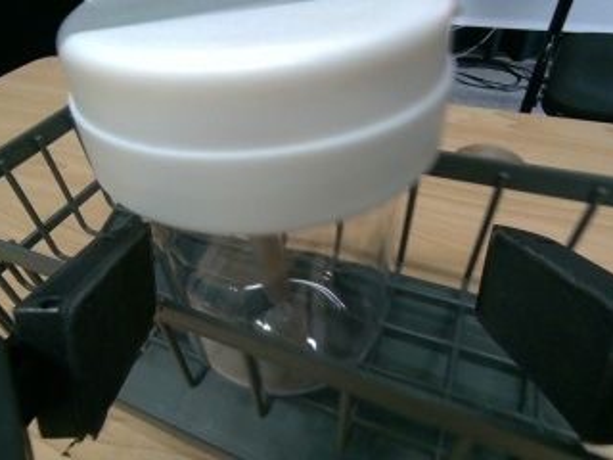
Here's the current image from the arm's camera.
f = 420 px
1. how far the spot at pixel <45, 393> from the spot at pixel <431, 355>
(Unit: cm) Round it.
14 centimeters.
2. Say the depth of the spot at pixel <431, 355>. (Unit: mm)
170 millimeters.
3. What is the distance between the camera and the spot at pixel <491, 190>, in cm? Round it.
29 centimeters.
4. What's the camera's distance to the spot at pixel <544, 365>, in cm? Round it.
8 centimeters.
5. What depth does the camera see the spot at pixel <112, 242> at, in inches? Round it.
3 inches.
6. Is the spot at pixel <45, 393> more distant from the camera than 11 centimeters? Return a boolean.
False
